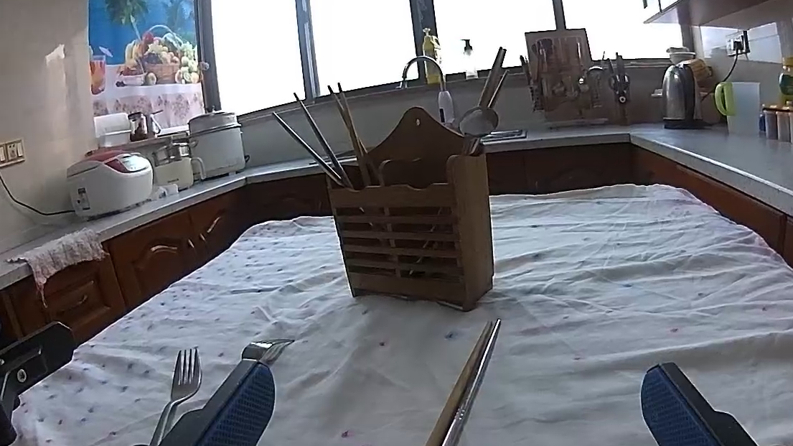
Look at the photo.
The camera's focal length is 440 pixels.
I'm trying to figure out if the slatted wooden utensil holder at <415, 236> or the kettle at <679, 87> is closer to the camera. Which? the slatted wooden utensil holder
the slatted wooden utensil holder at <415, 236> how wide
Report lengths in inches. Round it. 6 inches
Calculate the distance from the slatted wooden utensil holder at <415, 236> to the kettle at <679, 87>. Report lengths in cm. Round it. 132 centimeters
